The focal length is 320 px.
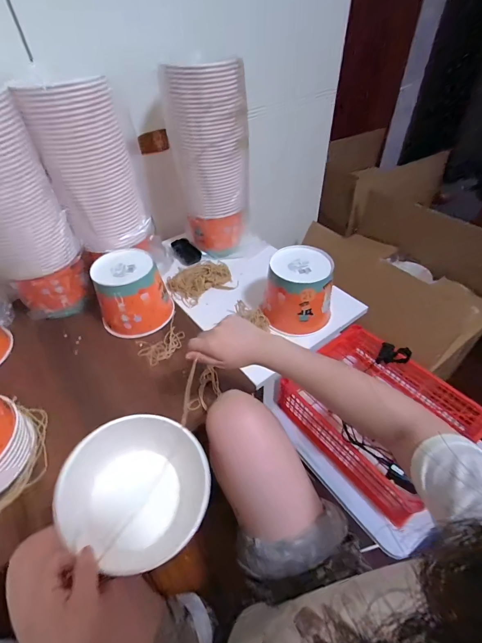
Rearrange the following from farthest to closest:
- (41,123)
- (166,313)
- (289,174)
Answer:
(289,174) → (166,313) → (41,123)

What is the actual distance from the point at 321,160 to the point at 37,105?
106.4cm

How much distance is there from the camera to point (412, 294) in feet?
3.823

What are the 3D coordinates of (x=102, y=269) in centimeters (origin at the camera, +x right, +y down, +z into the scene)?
(-29.7, -11.1, 68.8)

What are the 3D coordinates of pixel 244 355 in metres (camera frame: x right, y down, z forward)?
(0.005, 0.046, 0.443)

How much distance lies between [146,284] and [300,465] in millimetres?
456

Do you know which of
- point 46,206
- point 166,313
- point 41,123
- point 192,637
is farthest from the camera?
point 166,313

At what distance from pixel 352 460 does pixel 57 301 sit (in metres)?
0.855

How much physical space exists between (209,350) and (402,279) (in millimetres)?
964

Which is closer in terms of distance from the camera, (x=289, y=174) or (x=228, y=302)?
(x=228, y=302)

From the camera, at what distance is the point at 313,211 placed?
4.855 ft

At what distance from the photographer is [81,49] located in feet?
2.229

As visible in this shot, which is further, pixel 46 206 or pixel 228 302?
pixel 228 302

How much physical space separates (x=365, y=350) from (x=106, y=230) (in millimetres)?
833

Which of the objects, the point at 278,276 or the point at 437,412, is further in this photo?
the point at 437,412

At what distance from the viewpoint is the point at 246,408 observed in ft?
1.659

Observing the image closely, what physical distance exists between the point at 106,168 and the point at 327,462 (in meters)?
0.947

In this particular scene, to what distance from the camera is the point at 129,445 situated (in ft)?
1.504

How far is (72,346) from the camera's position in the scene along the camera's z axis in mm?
709

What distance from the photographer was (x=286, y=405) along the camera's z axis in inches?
40.44

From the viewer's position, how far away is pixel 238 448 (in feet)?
1.617

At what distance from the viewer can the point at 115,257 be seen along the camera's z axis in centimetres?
71.1

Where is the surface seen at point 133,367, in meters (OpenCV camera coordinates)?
(-0.223, 0.095, 0.667)
